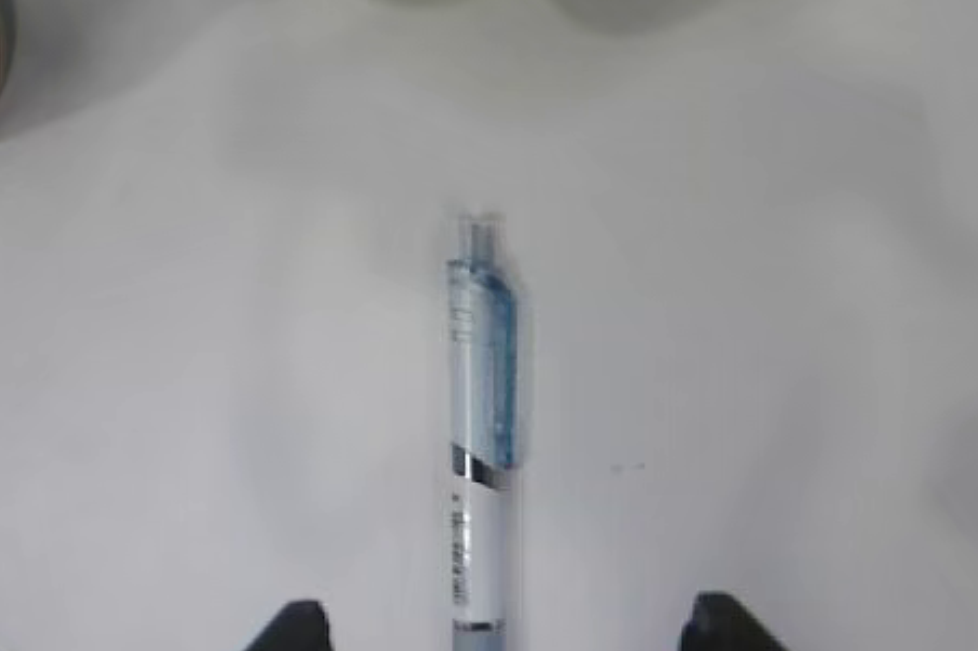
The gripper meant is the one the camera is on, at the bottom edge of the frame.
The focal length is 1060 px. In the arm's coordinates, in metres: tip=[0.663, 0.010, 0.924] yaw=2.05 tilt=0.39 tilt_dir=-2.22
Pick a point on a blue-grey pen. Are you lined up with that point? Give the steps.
Blue-grey pen: at (479, 295)
Going straight down, the gripper lands at: (585, 467)
Error right in the image ≈ -0.025 m
Error up in the image ≈ 0.040 m
Image right, in the arm's axes = (cos(yaw), sin(yaw)) = (cos(2.05), sin(2.05)) = (-0.461, 0.887)
Image up, in the arm's axes = (-sin(yaw), cos(yaw)) = (-0.887, -0.461)
Move = error right × image right + error up × image up = -0.025 × (-0.461, 0.887) + 0.040 × (-0.887, -0.461) = (-0.024, -0.041) m
Goal = tip + move = (0.663, 0.010) + (-0.024, -0.041) = (0.639, -0.031) m
Length of the move = √((-0.024)² + (-0.041)²) = 0.048 m
Lined up (within 0.02 m)? 0.048 ≥ 0.02, so no
